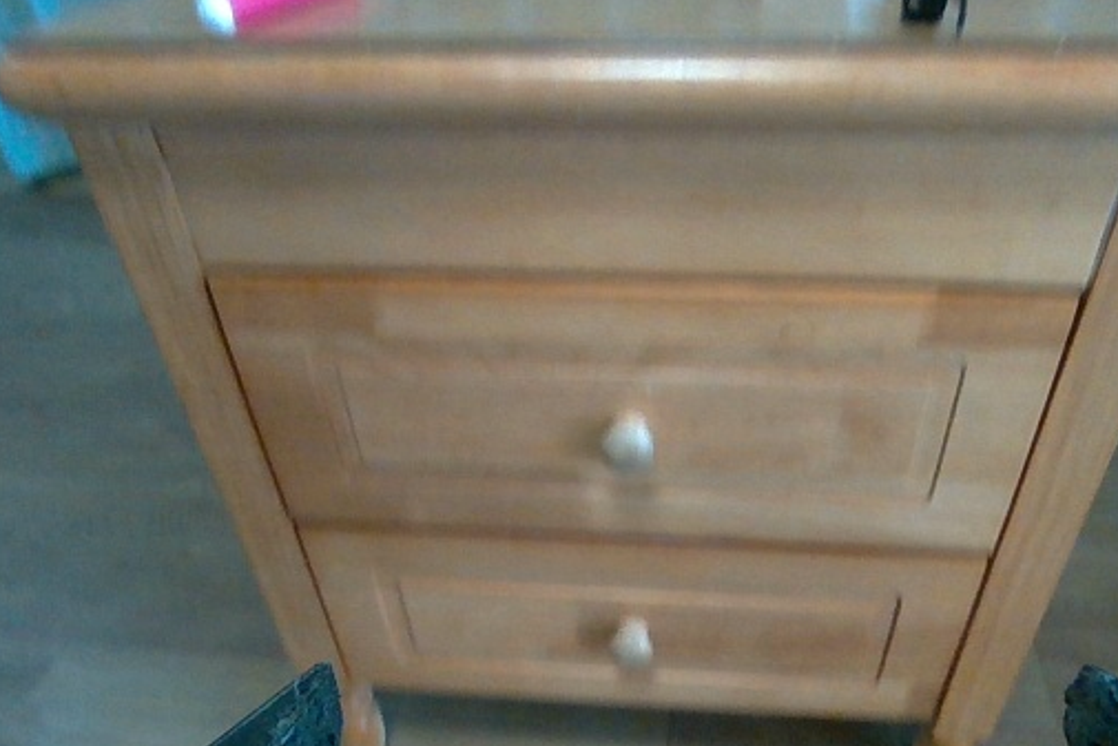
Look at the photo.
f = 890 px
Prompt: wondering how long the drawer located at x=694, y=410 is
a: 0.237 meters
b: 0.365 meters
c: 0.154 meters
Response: b: 0.365 meters

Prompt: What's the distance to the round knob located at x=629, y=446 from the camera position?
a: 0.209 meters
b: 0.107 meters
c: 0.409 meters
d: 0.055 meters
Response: c: 0.409 meters

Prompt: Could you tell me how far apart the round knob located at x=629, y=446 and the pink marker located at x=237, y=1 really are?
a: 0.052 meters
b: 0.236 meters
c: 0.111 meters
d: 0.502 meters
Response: b: 0.236 meters

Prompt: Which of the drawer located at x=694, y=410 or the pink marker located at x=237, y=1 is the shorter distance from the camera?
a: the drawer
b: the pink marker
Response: b: the pink marker

